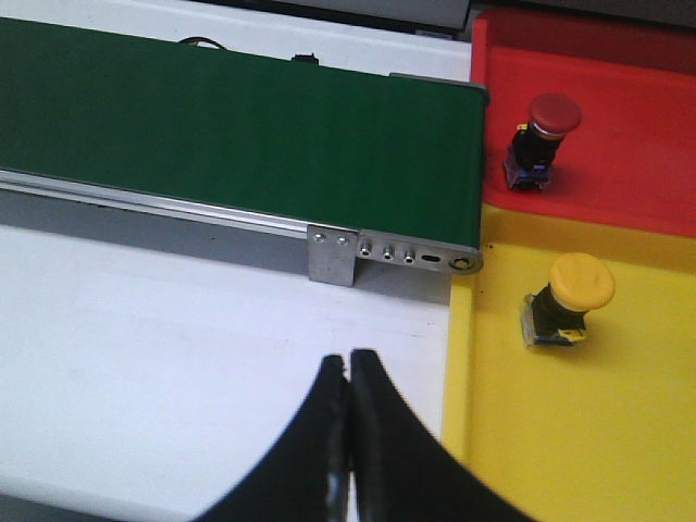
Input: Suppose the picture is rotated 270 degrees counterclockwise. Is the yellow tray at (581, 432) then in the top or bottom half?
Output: bottom
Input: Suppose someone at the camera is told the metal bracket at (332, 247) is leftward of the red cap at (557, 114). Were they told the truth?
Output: yes
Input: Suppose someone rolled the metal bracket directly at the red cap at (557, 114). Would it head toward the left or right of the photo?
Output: right
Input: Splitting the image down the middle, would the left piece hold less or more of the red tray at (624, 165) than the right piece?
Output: less
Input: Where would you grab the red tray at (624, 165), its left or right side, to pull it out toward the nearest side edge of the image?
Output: right
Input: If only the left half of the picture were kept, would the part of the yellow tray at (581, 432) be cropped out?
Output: yes
